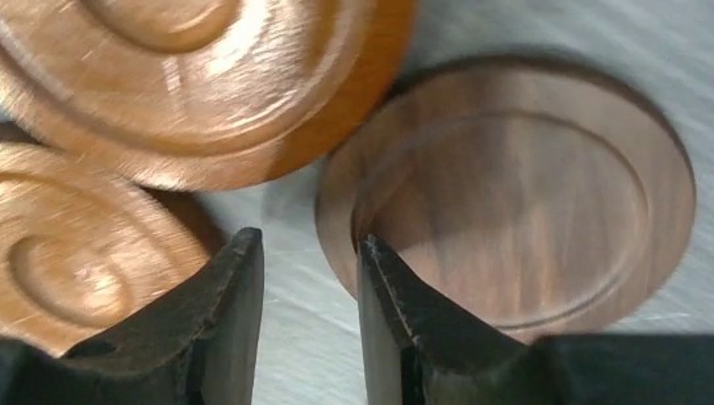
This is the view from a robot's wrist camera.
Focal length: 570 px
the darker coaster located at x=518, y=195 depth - 14.0 cm
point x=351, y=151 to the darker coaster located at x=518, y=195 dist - 4.2 cm
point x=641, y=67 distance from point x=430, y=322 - 7.5 cm
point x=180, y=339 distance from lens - 7.7 cm
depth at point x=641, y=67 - 12.1 cm
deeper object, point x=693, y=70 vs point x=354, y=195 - Point x=354, y=195
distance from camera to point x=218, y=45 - 12.1 cm
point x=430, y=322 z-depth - 8.7 cm
